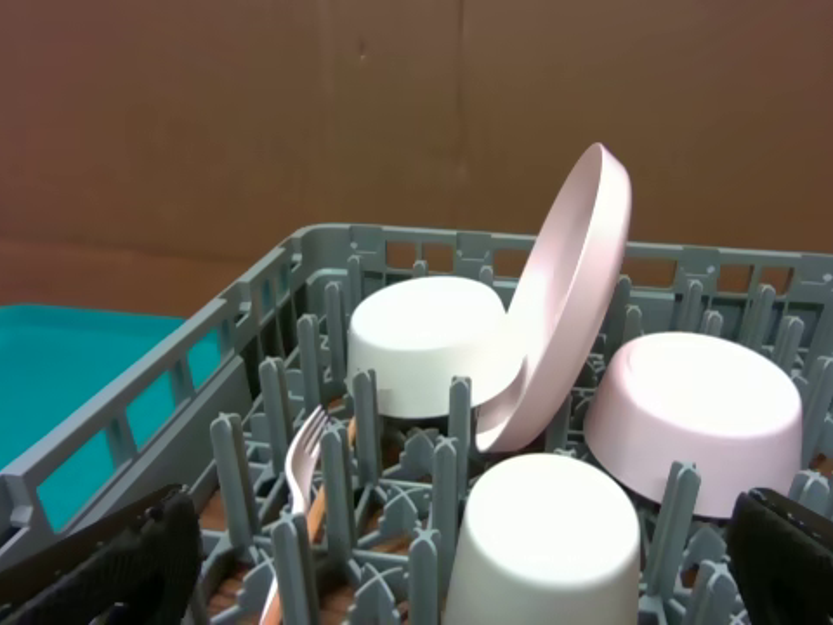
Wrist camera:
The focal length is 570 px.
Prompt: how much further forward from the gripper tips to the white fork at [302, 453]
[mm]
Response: 167mm or so.

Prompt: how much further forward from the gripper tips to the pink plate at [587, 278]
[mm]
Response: 147mm or so.

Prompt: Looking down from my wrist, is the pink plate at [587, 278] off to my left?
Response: nope

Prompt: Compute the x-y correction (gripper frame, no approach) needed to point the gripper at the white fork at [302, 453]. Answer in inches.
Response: In the gripper's frame, pointing the fingers straight at the white fork at [302, 453] calls for a shift of 3.4in left and 4.8in down.

